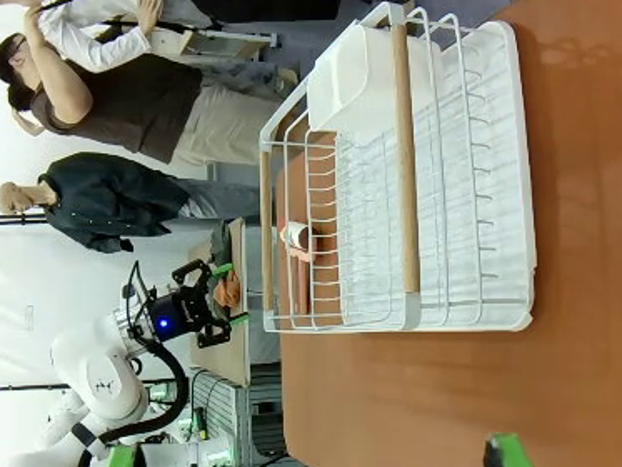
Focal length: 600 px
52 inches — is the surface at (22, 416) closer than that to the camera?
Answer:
no
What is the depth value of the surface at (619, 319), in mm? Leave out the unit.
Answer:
454
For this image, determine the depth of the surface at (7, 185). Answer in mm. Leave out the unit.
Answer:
2418
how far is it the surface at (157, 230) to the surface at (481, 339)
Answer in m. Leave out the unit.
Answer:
2.15
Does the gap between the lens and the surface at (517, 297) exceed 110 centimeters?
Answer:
no
